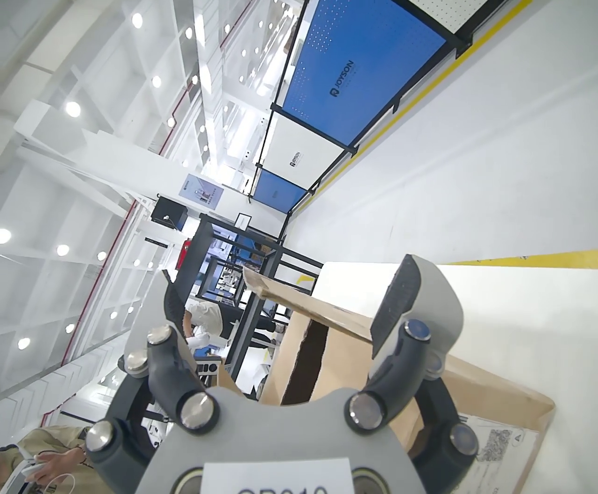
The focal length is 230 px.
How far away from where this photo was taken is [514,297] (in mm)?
241

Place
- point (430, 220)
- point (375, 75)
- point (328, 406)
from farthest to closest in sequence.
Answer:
point (375, 75) → point (430, 220) → point (328, 406)

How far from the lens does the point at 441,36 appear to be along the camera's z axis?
55.42 inches

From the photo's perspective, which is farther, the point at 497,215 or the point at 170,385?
the point at 497,215

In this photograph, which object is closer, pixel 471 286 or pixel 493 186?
pixel 471 286

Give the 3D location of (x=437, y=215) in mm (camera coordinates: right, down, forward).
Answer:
(794, -190, 1194)

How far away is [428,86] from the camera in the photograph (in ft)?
5.64

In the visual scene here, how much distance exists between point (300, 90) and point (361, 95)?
62.1 centimetres

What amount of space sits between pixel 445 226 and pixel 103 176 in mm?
4405

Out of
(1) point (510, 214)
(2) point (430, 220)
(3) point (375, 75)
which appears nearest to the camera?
(1) point (510, 214)

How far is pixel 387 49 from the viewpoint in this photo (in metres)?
1.63

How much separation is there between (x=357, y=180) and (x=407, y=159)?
2.556 feet

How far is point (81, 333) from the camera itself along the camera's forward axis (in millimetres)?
4642

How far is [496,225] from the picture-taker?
871 millimetres

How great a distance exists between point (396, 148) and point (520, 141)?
1083mm

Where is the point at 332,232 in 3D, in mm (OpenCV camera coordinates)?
(468, -197, 2621)

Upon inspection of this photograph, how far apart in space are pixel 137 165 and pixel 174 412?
434.3 centimetres

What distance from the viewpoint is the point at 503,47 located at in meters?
1.06

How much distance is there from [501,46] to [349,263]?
5.393 ft

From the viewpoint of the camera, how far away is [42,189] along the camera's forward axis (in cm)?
321.6

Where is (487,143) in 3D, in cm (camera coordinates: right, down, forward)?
(96.3, -52.8, 102.9)

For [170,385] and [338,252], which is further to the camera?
[338,252]

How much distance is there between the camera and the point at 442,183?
1241 millimetres
